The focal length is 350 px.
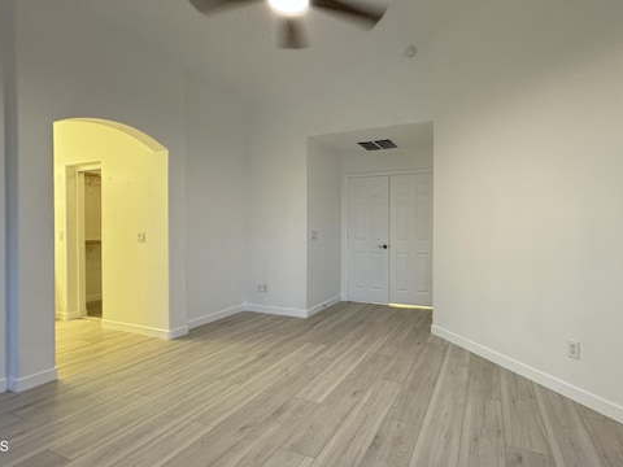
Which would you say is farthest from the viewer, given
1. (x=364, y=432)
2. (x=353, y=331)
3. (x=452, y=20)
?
(x=353, y=331)

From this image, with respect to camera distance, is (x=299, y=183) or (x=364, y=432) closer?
(x=364, y=432)

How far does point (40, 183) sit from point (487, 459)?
3509mm

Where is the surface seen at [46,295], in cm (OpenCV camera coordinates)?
(-202, 47, 292)

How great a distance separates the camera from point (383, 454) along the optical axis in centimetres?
183

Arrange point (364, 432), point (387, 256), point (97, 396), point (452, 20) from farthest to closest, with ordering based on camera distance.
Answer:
1. point (387, 256)
2. point (452, 20)
3. point (97, 396)
4. point (364, 432)

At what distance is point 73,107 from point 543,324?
13.4 feet

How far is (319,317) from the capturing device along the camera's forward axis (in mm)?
4795

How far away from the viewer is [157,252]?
4.00m

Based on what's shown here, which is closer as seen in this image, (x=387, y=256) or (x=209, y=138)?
(x=209, y=138)

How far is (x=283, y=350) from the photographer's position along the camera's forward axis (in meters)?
3.49

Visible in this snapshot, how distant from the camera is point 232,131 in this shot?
16.2 ft

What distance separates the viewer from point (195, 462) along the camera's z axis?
6.09ft

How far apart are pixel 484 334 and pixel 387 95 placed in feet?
9.37

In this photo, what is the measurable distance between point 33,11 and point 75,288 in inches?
135

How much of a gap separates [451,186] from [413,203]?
5.62ft

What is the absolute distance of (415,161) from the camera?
5.19 metres

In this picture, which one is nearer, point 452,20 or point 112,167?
point 452,20

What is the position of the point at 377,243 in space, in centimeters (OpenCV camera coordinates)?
(108, 16, 557)

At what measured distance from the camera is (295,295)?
486 cm

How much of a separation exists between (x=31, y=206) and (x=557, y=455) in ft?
12.4

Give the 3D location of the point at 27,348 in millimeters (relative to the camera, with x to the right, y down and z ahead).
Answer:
(-2061, 844, 2799)

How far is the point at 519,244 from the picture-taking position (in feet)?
8.90
